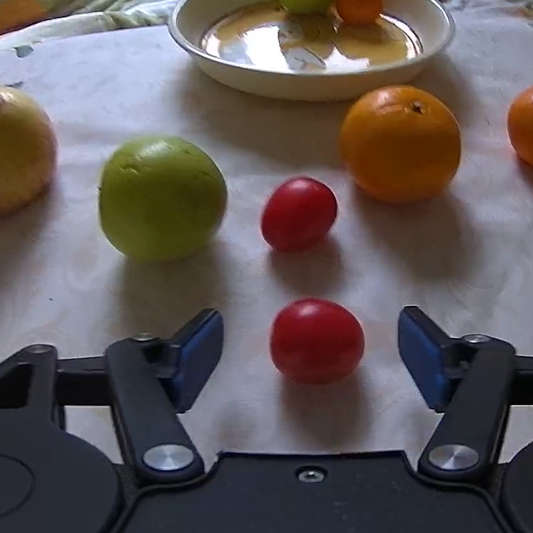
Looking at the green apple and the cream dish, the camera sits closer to the green apple.
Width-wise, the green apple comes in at 5cm.
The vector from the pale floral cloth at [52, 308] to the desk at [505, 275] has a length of 20cm.
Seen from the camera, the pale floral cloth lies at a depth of 18cm.
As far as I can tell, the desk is 20cm from the camera.
